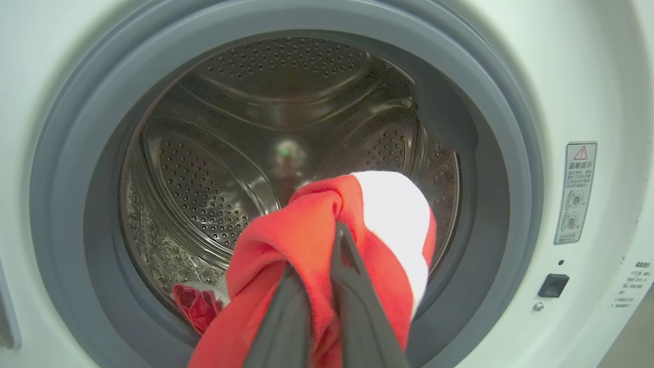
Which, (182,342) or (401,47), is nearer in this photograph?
(401,47)

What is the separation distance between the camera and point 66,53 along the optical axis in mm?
136

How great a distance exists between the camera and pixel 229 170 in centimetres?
53.2

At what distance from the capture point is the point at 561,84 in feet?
0.590

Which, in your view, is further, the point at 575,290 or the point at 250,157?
the point at 250,157

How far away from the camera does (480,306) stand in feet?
0.756

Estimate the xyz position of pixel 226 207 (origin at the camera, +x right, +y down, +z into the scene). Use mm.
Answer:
(-192, 46, 550)

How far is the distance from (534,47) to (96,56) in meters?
0.232

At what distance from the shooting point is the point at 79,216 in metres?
0.161

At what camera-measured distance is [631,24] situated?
0.158 metres

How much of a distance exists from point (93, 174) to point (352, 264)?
162 mm

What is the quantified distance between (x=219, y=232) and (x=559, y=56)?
551 mm

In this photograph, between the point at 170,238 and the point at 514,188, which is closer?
the point at 514,188

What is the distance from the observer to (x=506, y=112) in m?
0.177

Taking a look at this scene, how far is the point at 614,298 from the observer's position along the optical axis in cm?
22.7

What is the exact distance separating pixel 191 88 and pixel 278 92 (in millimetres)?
142

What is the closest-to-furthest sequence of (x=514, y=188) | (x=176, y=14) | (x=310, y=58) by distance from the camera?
(x=176, y=14)
(x=514, y=188)
(x=310, y=58)

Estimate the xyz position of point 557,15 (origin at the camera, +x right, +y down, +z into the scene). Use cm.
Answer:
(12.8, -9.4, 16.1)

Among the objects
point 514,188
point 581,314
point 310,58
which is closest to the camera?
point 514,188

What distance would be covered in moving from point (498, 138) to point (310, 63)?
341mm

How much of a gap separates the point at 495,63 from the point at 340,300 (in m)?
0.164

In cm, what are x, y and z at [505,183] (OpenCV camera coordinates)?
(12.3, 0.0, 19.8)

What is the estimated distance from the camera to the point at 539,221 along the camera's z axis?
0.210m
